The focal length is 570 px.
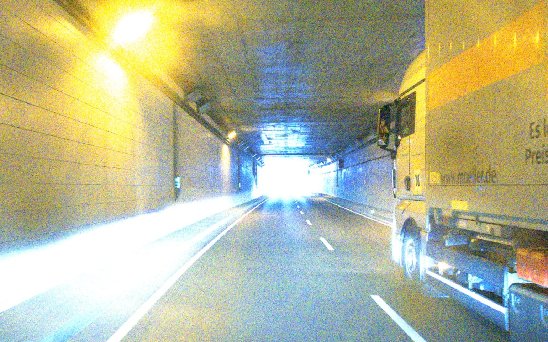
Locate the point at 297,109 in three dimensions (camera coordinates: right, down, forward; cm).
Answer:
(101, -256, 2513)

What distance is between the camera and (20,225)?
6.30 m

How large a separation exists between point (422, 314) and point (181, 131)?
1247cm

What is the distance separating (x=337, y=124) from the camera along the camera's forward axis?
31580mm

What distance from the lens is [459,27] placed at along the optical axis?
21.3ft

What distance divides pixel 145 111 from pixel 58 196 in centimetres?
575

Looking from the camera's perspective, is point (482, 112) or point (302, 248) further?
point (302, 248)

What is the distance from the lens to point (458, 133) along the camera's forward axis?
259 inches

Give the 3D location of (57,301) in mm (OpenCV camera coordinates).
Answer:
(-2535, 1456, 6671)

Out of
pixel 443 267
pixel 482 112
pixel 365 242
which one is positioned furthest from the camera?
pixel 365 242

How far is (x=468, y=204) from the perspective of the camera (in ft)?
20.2

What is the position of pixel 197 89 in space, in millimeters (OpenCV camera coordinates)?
(-2591, -2631, 19417)

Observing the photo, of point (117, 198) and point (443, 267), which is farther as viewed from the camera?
point (117, 198)

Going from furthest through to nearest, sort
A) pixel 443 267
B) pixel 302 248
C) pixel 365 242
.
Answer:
pixel 365 242 > pixel 302 248 > pixel 443 267

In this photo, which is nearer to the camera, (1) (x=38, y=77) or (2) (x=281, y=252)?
(1) (x=38, y=77)

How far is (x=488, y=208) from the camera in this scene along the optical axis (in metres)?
5.66

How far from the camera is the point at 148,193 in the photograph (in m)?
13.2

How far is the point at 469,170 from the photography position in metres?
6.14

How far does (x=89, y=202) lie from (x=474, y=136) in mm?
5737

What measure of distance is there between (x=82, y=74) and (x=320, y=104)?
1606 cm

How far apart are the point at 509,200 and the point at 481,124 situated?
2.98ft

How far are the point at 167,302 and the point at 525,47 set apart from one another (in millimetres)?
5055

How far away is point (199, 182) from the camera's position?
21.9 meters
